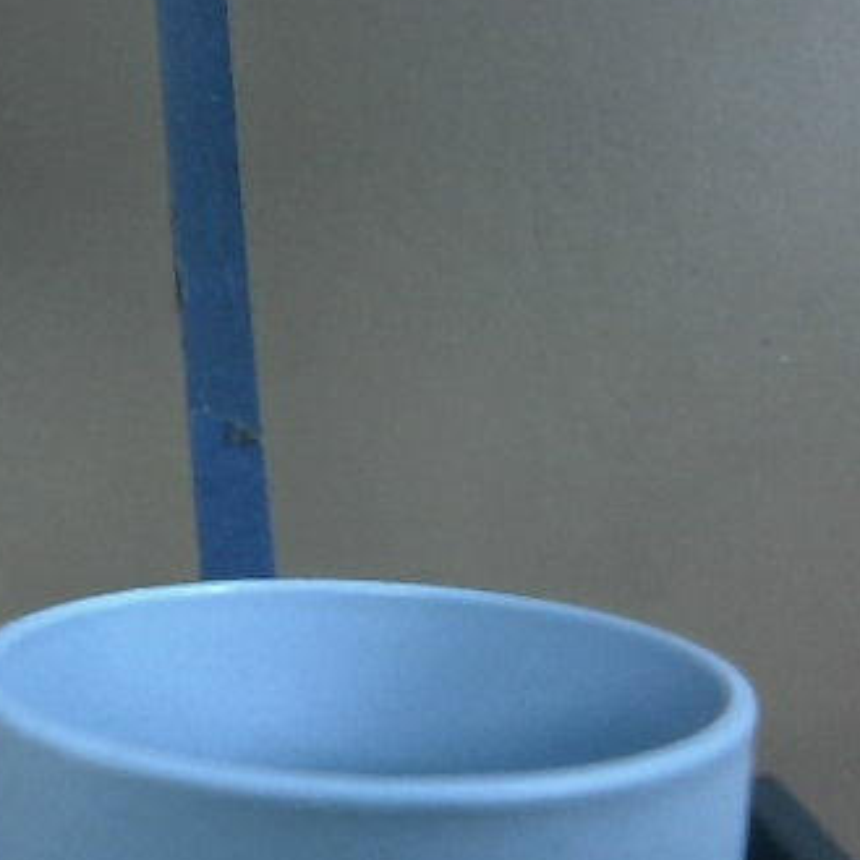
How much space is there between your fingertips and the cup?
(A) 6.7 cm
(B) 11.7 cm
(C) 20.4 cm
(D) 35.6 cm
(A) 6.7 cm
